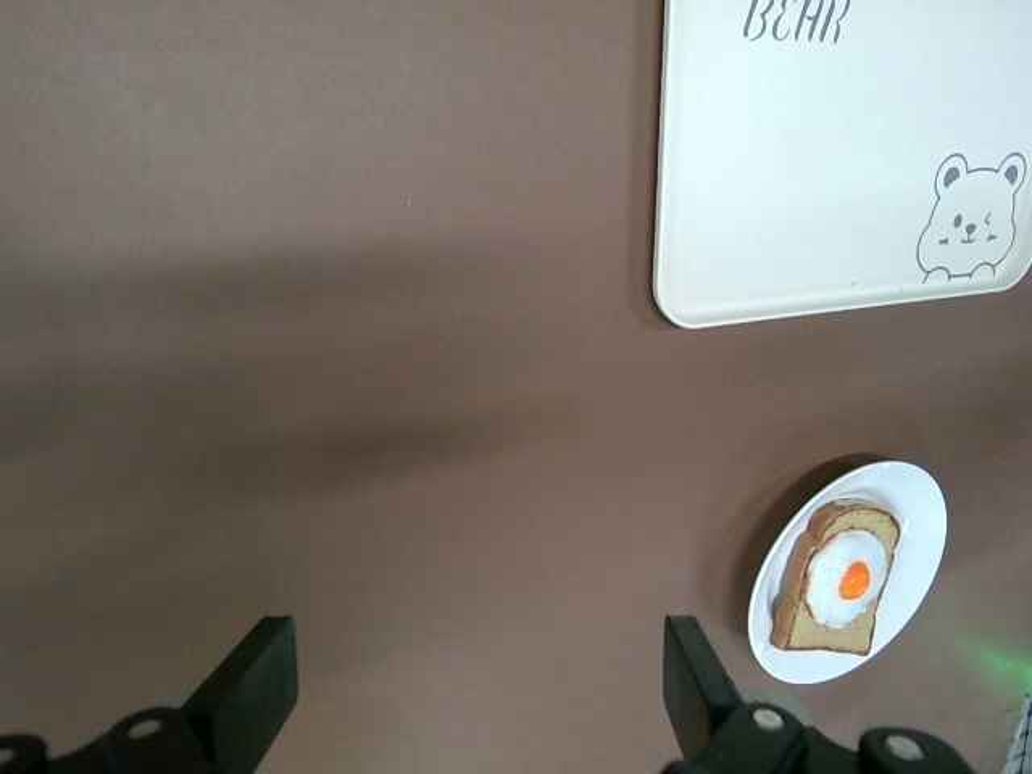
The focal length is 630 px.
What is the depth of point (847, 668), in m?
0.583
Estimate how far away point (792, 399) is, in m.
0.494
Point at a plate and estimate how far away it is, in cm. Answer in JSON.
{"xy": [900, 487], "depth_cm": 53.9}
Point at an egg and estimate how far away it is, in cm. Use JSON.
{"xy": [847, 571], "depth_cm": 52.9}
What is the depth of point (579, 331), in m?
0.406
